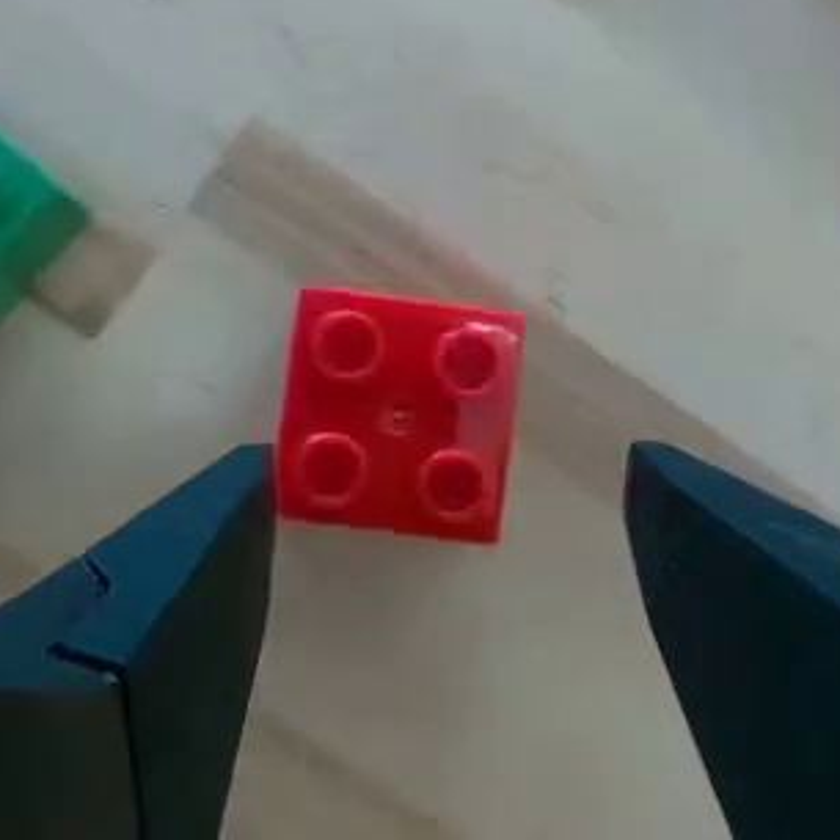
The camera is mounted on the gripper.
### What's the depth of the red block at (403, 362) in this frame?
~120 mm

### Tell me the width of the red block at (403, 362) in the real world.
~30 mm

